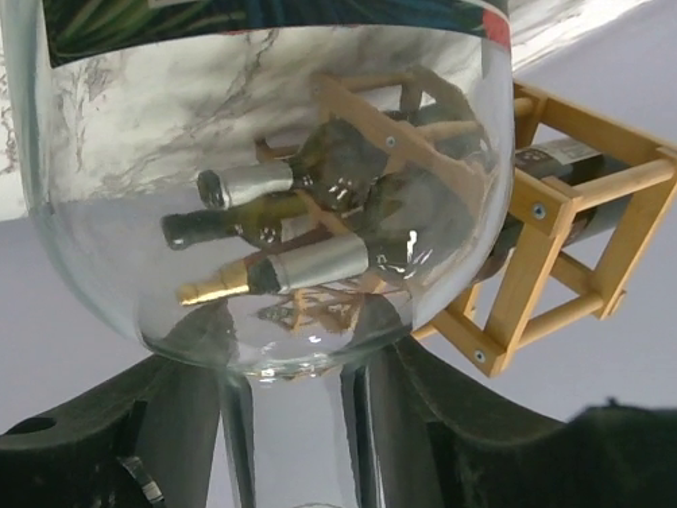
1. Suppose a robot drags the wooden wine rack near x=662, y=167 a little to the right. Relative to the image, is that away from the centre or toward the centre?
away from the centre
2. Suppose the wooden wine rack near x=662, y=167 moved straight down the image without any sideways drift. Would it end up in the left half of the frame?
no
